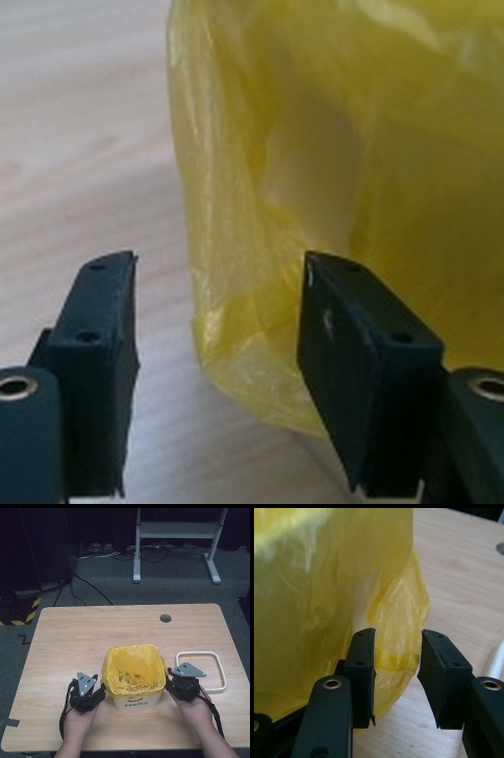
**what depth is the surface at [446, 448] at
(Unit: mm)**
74 mm.

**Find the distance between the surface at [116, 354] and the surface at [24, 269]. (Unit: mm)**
150 mm.

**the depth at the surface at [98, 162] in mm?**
259 mm.

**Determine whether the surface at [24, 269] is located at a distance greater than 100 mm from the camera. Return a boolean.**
True

